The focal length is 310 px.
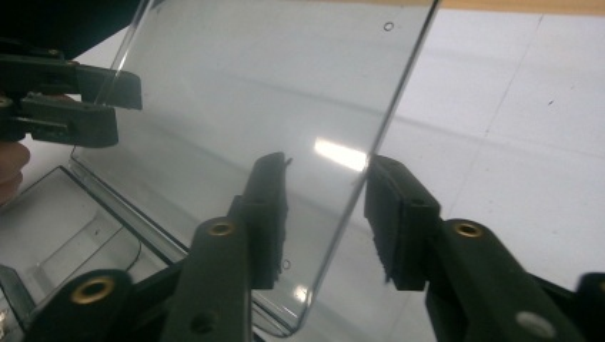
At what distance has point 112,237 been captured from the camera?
0.198 meters

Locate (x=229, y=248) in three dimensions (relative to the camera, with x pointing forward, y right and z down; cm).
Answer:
(6.4, -1.5, 1.6)

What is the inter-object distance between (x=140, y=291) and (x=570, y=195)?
0.617ft

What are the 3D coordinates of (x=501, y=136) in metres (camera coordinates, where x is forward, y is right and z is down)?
(0.184, 0.119, -0.021)

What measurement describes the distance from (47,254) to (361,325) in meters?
0.203

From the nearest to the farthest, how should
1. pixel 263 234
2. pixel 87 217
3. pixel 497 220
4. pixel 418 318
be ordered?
1. pixel 263 234
2. pixel 418 318
3. pixel 497 220
4. pixel 87 217

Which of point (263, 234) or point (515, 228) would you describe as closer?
point (263, 234)

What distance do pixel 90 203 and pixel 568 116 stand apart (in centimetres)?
32.0

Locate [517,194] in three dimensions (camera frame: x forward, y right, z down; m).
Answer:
(0.158, 0.110, 0.012)

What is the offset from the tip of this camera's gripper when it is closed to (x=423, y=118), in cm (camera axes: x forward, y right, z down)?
(9.5, 7.2, -4.1)

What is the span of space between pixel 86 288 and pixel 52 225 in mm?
214

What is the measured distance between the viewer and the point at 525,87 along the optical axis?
20.6 cm

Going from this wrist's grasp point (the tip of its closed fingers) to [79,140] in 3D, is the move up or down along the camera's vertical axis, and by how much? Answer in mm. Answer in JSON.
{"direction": "up", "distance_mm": 23}

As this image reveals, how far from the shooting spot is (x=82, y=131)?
16.2cm

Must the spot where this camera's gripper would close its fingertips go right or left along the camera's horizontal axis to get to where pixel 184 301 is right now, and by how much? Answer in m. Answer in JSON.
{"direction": "left", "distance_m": 0.028}

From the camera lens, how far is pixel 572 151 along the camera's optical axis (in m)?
0.167

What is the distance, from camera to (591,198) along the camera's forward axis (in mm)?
149

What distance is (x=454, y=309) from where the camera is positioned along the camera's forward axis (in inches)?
2.38

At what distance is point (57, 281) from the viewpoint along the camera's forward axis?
18.4cm

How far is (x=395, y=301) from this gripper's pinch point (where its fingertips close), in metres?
0.066

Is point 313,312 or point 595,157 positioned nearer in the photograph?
point 313,312

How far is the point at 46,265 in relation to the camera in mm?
194

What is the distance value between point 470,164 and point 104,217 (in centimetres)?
23.6

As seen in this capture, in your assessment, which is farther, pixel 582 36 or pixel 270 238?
pixel 582 36

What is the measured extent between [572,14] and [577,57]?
2.48 inches

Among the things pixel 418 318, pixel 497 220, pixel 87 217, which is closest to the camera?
pixel 418 318

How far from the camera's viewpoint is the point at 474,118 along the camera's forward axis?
197mm
